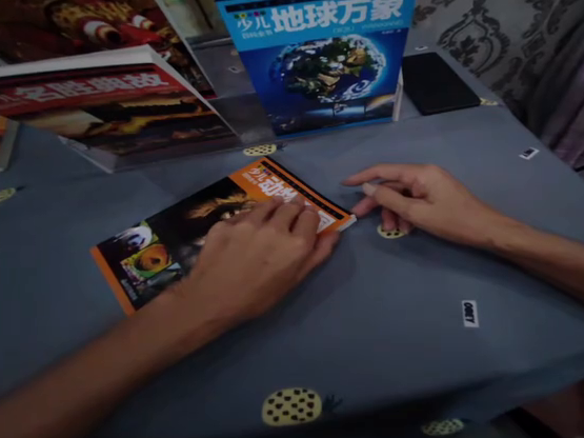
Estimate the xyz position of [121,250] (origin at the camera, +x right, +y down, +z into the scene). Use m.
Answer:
(-0.158, 0.036, 0.346)

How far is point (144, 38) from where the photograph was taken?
266 millimetres

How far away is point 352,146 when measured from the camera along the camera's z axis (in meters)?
0.37

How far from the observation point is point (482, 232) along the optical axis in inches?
8.92

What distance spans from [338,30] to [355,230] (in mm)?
231

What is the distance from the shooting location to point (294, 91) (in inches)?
12.24

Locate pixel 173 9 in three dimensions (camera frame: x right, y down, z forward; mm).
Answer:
(-108, -251, 276)

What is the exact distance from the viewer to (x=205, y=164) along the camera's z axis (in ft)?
1.32

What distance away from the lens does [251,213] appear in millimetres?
270

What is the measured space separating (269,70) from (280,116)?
7.6cm

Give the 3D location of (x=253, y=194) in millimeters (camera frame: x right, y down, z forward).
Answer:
(-38, -35, 350)

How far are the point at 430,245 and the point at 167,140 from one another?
319mm

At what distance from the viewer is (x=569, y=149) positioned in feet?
2.73

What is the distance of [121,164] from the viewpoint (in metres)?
0.43

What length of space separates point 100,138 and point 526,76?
952 mm

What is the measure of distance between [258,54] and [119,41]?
11.8 cm

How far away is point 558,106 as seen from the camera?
29.10 inches

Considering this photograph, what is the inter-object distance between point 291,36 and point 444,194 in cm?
20.7
